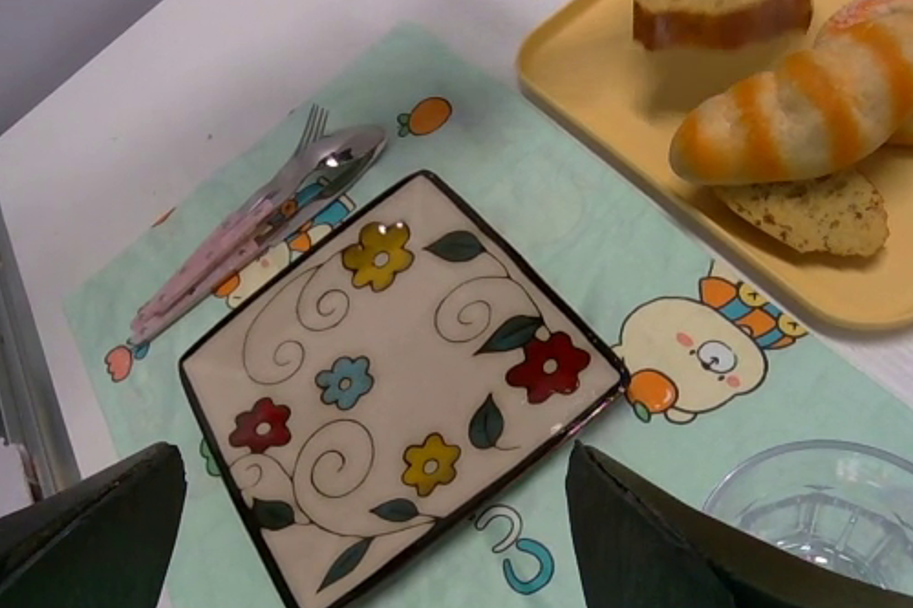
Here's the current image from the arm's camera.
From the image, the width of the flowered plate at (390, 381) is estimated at 0.211 metres.
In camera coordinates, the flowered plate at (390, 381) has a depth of 0.412 metres.
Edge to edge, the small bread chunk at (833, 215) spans 0.035 metres.
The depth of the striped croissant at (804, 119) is 0.322 metres.
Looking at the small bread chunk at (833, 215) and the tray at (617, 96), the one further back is the tray.
